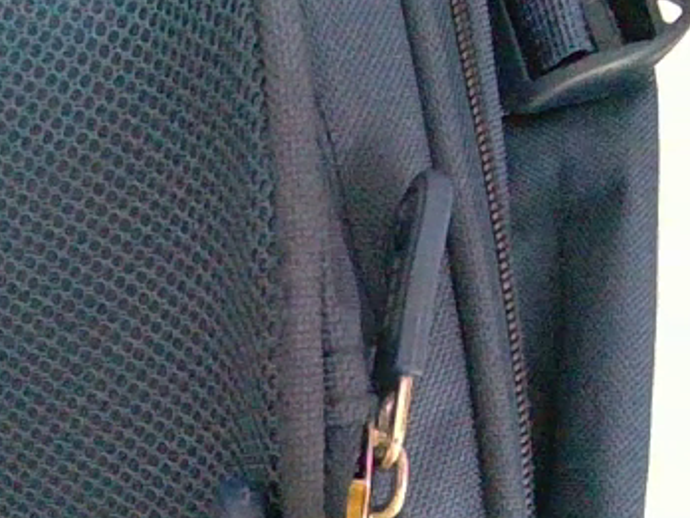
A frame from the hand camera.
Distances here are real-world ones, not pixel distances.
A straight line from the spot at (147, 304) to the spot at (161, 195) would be 15 millimetres long.
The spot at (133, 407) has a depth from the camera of 103 millimetres.
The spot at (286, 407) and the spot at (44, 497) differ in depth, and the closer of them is the spot at (286, 407).
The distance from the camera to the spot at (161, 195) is 103 millimetres.
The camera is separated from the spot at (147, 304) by 103 millimetres.
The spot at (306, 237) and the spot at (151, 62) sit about 34 millimetres from each other.
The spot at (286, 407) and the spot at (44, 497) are 45 millimetres apart.
